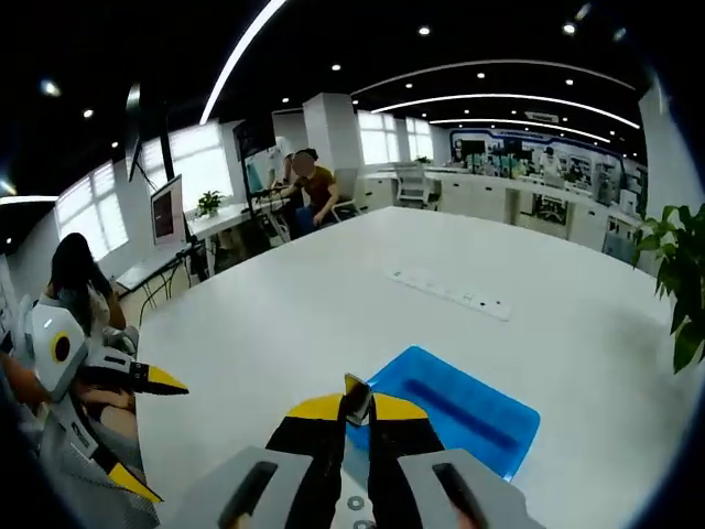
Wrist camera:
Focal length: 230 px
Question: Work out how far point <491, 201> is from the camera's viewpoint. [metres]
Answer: 2.018 metres

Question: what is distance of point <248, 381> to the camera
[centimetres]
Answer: 28.9 centimetres

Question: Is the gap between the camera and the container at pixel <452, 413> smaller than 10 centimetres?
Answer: No

